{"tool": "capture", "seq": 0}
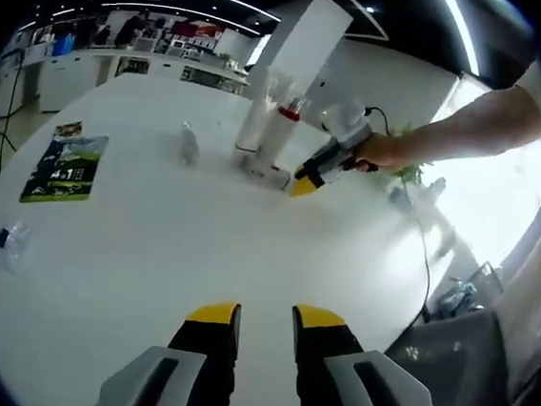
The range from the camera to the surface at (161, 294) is 0.142 metres.
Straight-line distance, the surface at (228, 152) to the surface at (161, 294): 0.315 metres.
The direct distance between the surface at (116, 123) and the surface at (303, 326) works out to 0.448 metres.
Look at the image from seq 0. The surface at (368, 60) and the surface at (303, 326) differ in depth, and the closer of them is the surface at (303, 326).
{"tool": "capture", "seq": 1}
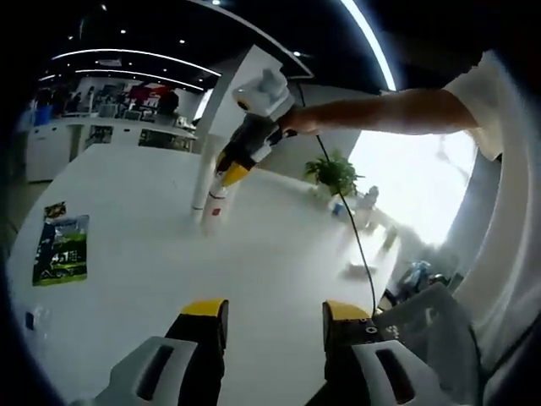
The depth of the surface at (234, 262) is 0.310 metres.
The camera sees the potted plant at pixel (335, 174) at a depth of 1.036 metres.
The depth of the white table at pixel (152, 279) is 0.193 metres.
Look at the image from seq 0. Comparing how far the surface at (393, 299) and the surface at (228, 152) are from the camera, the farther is the surface at (228, 152).
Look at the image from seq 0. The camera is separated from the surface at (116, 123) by 0.294 metres.
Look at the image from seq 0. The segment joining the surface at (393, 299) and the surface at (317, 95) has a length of 3.530 metres.
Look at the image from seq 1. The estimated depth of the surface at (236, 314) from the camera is 0.214 metres.
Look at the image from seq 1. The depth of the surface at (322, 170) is 1.077 metres.
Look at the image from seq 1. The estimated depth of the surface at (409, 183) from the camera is 1.799 metres.
